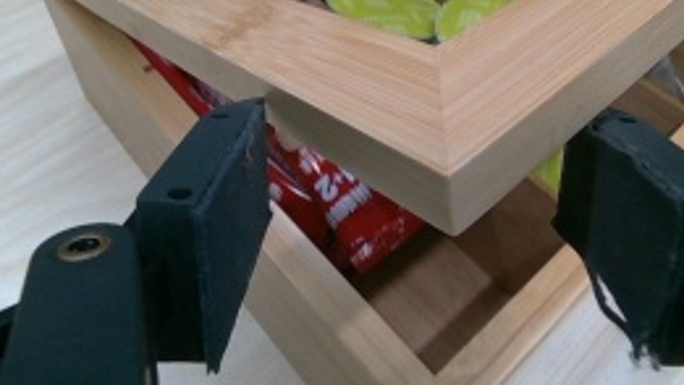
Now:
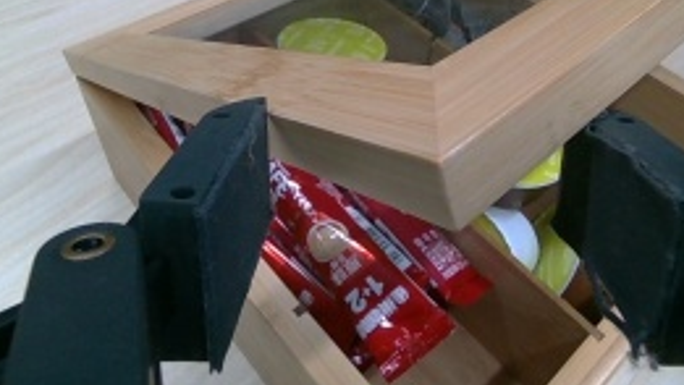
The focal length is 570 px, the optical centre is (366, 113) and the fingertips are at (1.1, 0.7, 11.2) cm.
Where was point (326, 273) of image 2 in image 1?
[295, 162]
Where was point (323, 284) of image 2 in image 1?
[292, 175]
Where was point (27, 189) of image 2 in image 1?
out of view
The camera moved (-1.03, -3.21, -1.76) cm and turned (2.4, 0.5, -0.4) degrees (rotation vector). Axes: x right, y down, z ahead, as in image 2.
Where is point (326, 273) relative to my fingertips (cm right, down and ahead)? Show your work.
Match in image 1: (295, 162)
Lens distortion: small
With the camera's turn undone = (295, 162) rotated by (-2.4, -0.5, 0.4) degrees = (289, 186)
Parallax in y = 186 - 273 = -87 px
Pixels from centre = 186 - 113 = 73 px
Depth = (focal length * move down - pixels from centre * move ahead) / parallax = (570 * (-3.21) - 73 * (-1.76)) / (-87) = (-1829.7 - (-128.48)) / (-87) = -1701.22 / (-87) = 19.6 cm
Right of the camera = (x - centre x) * depth / focal length = (326 - 366) * 19.6 / 570 = -1.4 cm
Down from the camera = (y - centre y) * depth / focal length = (273 - 113) * 19.6 / 570 = 5.5 cm
Offset = (right, down, depth) - fingertips = (-1.4, 5.5, 19.6) - (1.1, 0.7, 11.2) = (-2.5, 4.8, 8.4) cm
Would the fingertips close on that exact spot? no
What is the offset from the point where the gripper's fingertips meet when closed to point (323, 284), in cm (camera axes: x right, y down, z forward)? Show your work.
Match in image 1: (292, 175)
Lens distortion: small
With the camera's turn undone = (292, 175) rotated by (-2.4, -0.5, 0.4) degrees = (286, 199)
Parallax in y = 199 - 284 = -85 px
Pixels from centre = 199 - 113 = 86 px
Depth = (focal length * move down - pixels from centre * move ahead) / parallax = (570 * (-3.21) - 86 * (-1.76)) / (-85) = (-1829.7 - (-151.36)) / (-85) = -1678.34 / (-85) = 19.7 cm
Right of the camera = (x - centre x) * depth / focal length = (323 - 366) * 19.7 / 570 = -1.5 cm
Down from the camera = (y - centre y) * depth / focal length = (284 - 113) * 19.7 / 570 = 5.9 cm
Offset = (right, down, depth) - fingertips = (-1.5, 5.9, 19.7) - (1.1, 0.7, 11.2) = (-2.6, 5.2, 8.5) cm
Would the fingertips close on that exact spot? no
